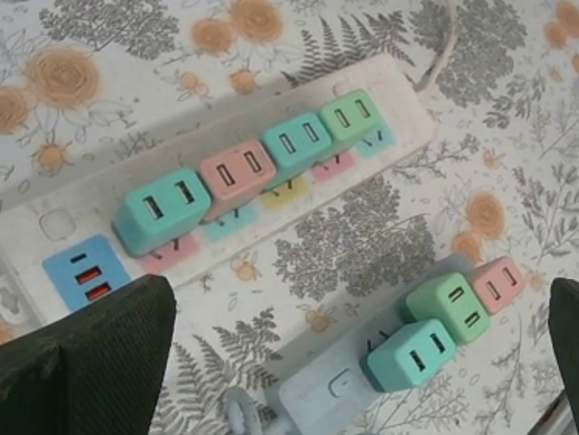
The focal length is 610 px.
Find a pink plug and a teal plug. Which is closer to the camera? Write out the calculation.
Pink plug: pixel (495, 281), depth ≈ 38.4 cm
Teal plug: pixel (419, 350), depth ≈ 34.9 cm
Comparison: 34.9 < 38.4
Closer to the camera: teal plug
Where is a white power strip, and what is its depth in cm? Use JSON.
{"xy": [73, 214], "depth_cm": 32.4}
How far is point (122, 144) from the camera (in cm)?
37.9
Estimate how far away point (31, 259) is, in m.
0.308
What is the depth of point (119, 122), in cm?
38.2
